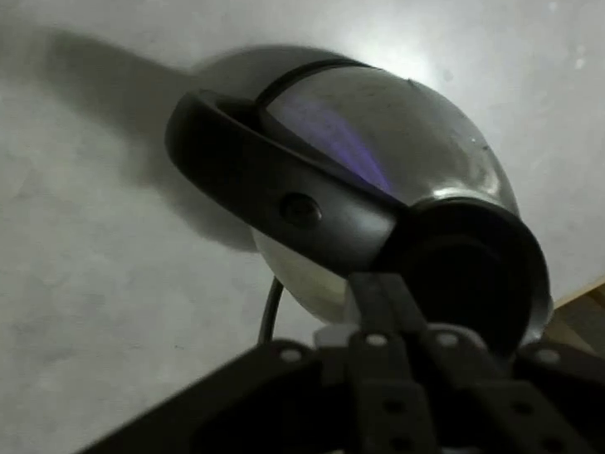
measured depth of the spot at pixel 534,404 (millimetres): 99
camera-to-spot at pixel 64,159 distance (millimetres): 459
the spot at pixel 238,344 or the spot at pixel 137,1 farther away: spot at pixel 238,344
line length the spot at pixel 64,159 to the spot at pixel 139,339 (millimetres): 169
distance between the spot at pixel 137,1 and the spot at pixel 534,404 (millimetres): 409
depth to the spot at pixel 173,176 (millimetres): 480
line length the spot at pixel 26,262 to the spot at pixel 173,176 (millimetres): 139
